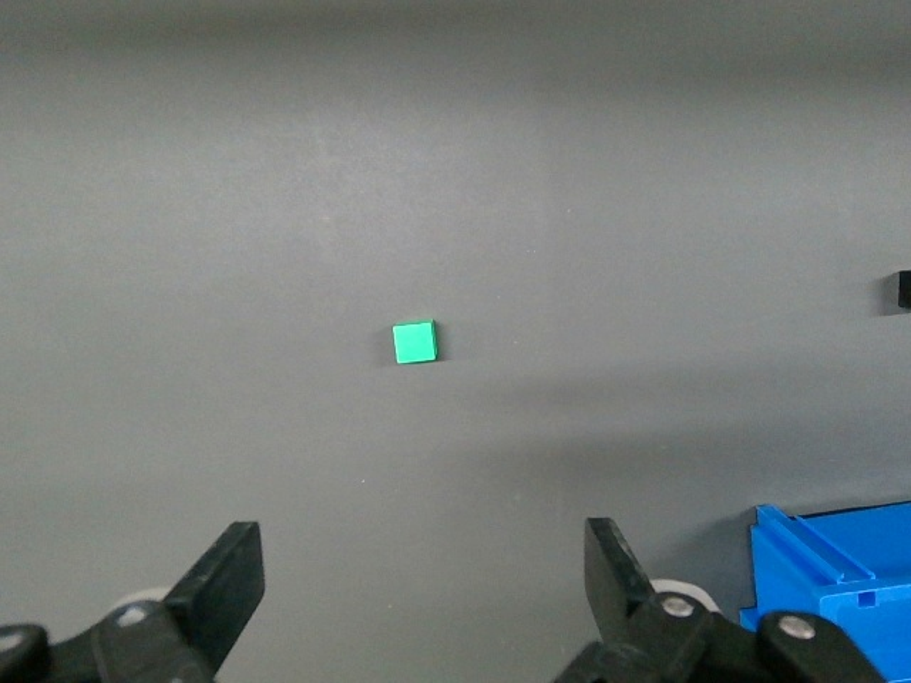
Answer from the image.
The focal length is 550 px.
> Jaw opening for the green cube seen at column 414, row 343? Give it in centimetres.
approx. 4.3 cm
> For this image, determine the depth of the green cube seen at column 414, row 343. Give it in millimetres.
approx. 531 mm
